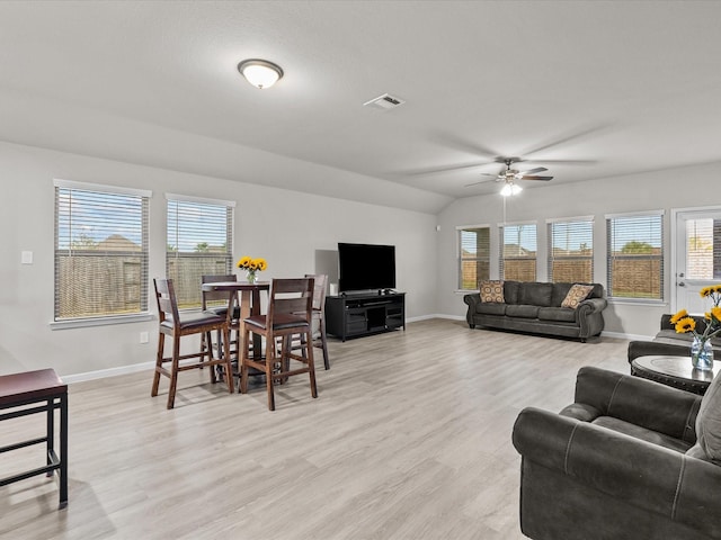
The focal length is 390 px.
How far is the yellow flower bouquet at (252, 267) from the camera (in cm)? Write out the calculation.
Edges: (265, 260), (247, 281)
Actual size ~ 29.8 cm
Size in the image = sqrt((265 - 247)**2 + (281 - 260)**2) = 28 px
Depth = focal length * actual size / size in the image = 390 * 29.8 / 28 = 415.1 cm
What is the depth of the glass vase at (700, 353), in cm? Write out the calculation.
Edges: (701, 337), (701, 370)
Actual size ~ 23.2 cm
Size in the image = 370 - 337 = 33 px
Depth = focal length * actual size / size in the image = 390 * 23.2 / 33 = 274.2 cm
